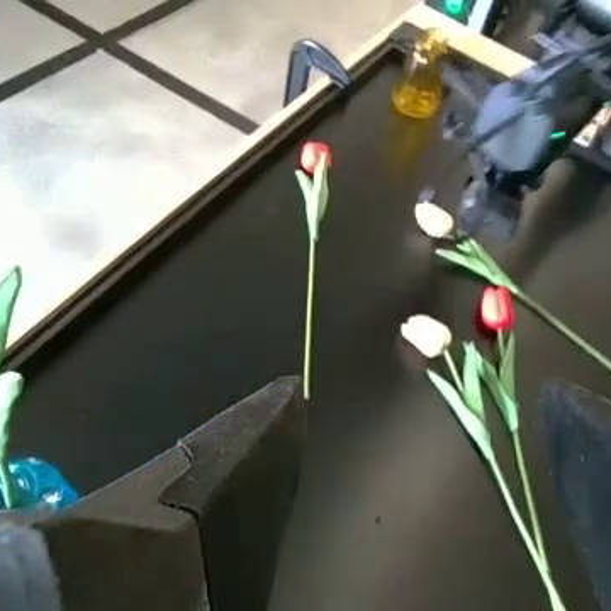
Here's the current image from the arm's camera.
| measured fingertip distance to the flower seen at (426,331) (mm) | 447 |
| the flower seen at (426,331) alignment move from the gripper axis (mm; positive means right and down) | [37, 154] |
